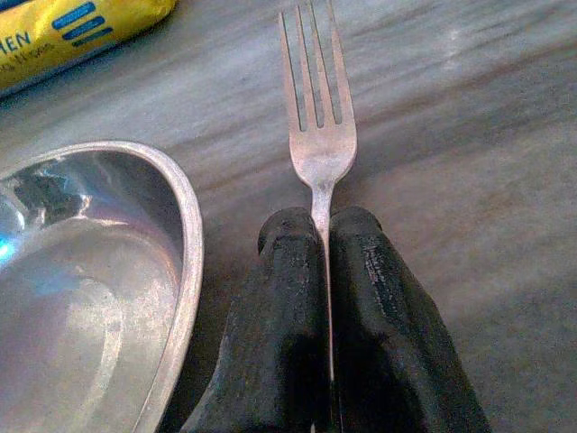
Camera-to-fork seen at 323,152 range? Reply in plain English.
The fork seen at 323,152 sits about 0.129 m away.
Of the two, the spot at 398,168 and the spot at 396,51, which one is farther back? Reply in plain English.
My answer is the spot at 396,51.
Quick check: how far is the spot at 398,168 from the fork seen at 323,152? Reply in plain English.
roughly 0.026 m
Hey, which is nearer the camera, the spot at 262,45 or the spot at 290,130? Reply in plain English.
That's the spot at 290,130.
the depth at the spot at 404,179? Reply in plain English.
It's roughly 0.116 m from the lens.
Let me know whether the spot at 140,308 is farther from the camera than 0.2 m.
No.
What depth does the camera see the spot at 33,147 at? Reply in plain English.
Somewhere near 0.233 m.
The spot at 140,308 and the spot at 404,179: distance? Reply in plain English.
approx 0.096 m
